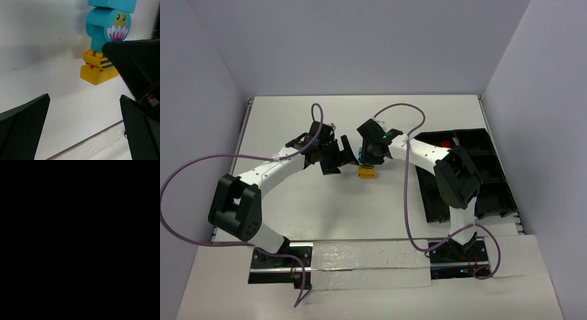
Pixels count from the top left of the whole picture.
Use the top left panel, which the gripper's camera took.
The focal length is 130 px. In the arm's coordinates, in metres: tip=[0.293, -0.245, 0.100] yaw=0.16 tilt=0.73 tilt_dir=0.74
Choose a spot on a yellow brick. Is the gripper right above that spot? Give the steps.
Yellow brick: pixel (96, 71)
Going straight down, the gripper lands at: (53, 70)
Gap right in the picture ≈ 0.033 m
Gap up in the picture ≈ 0.015 m
Picture right, in the arm's axes = (cos(yaw), sin(yaw)) = (cos(0.16), sin(0.16)) = (0.987, 0.159)
Picture up, in the arm's axes = (-sin(yaw), cos(yaw)) = (-0.159, 0.987)
Move = gap right · picture right + gap up · picture up = 0.033 · (0.987, 0.159) + 0.015 · (-0.159, 0.987) = (0.030, 0.020) m
Goal = tip + move = (0.293, -0.245) + (0.030, 0.020) = (0.323, -0.225) m
Distance to move = √(0.030² + 0.020²) = 0.036 m
Lined up (within 0.02 m)? 0.036 ≥ 0.02, so no
